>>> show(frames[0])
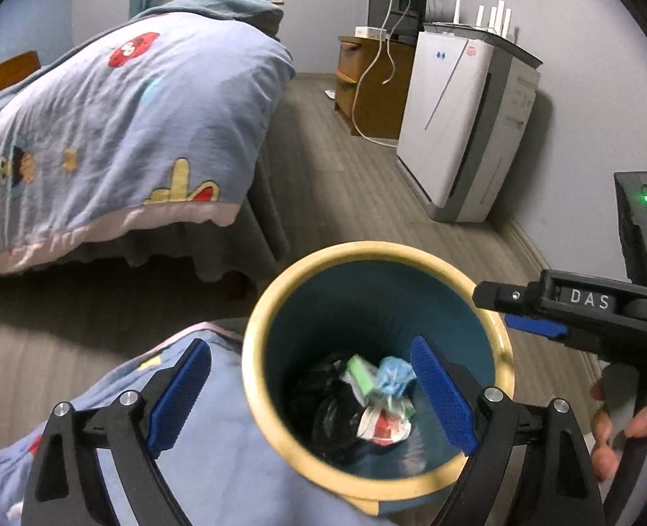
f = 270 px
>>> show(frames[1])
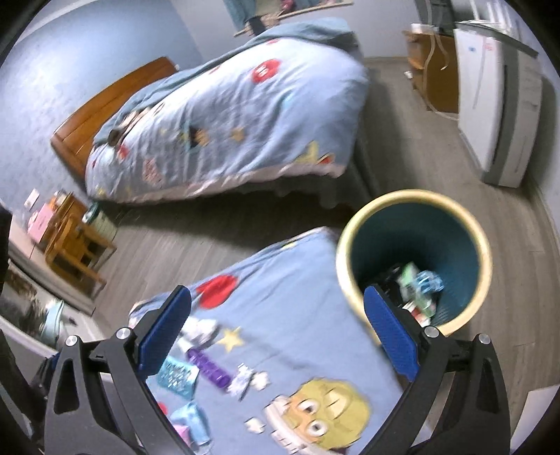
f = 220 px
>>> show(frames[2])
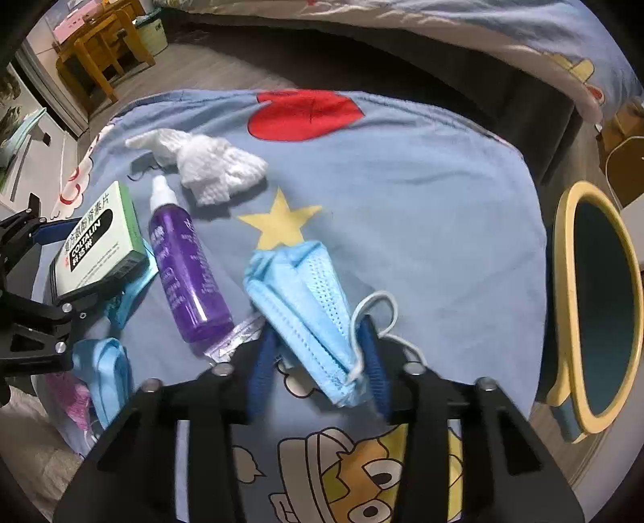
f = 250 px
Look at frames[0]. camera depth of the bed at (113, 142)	21.8 centimetres.
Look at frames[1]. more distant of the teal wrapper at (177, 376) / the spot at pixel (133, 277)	The spot at pixel (133, 277).
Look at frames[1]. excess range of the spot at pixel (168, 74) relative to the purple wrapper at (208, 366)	162.3 centimetres.
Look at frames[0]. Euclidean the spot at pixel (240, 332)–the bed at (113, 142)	27.6 centimetres.
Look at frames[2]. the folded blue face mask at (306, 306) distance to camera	11.1 centimetres.
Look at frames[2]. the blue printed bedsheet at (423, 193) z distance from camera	15.6 centimetres.
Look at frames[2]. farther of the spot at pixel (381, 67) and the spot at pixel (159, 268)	The spot at pixel (381, 67).
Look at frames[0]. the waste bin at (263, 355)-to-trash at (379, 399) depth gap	12.4 centimetres.
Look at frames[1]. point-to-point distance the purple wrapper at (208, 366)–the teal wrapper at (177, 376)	9.4 centimetres.
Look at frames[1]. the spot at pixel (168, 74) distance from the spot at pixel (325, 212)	269.1 centimetres.
